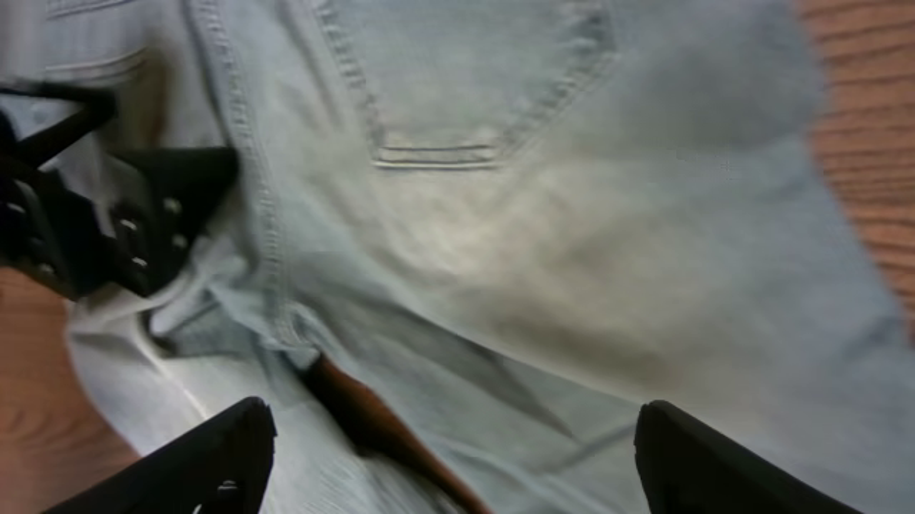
To be level with the denim @ (529,226), the gripper must still advance 0.139 m.
Centering the tool tip on the denim @ (529,226) calls for a sideways translation of 0.036 m to the right.
